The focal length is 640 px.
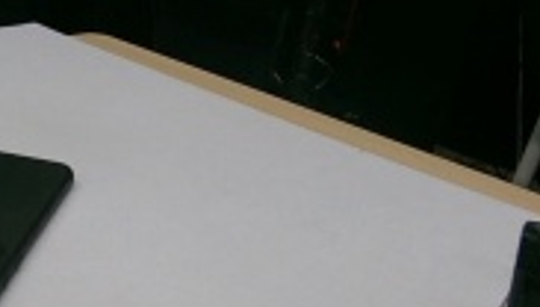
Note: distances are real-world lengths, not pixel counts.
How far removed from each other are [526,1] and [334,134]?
1.39 meters

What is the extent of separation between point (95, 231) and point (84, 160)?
0.292ft

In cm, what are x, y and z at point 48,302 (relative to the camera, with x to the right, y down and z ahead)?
(-10.1, 6.8, 27.7)

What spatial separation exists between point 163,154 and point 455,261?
19.7cm

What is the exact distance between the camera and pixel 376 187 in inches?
18.03

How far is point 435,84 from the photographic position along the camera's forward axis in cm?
182.3

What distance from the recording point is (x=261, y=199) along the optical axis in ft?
1.35

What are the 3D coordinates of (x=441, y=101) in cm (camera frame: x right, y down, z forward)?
(43.2, -13.1, 180.2)

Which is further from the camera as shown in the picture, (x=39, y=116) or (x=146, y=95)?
(x=146, y=95)

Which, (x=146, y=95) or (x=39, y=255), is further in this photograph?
(x=146, y=95)

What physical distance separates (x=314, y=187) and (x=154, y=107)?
16.0 centimetres

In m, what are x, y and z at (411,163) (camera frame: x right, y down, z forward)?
(0.113, 0.010, 0.564)

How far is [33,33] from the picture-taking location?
25.76 inches

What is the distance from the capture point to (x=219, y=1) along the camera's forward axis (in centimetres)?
176.6

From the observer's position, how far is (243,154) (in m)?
0.47

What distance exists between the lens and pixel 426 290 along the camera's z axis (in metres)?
0.35

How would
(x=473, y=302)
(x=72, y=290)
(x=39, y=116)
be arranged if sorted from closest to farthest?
(x=72, y=290), (x=473, y=302), (x=39, y=116)

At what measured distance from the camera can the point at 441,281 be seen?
363 mm

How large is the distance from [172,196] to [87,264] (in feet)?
0.30

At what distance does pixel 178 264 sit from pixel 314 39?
1901 mm

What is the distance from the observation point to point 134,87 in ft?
1.83

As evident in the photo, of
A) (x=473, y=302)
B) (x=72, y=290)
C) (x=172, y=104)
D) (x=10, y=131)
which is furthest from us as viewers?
(x=172, y=104)

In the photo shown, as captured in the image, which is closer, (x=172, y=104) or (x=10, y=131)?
(x=10, y=131)
